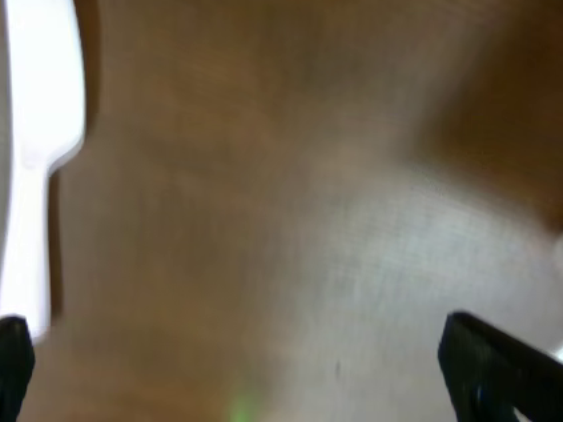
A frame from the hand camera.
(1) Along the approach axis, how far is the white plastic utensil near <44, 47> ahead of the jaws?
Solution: 5.6 cm in the pointing direction.
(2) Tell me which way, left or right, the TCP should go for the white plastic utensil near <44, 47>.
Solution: Left, as far as I can tell.
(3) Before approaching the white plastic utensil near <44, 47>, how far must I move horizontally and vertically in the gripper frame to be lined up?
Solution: Shift 5.5 cm to the left and 5.3 cm up.
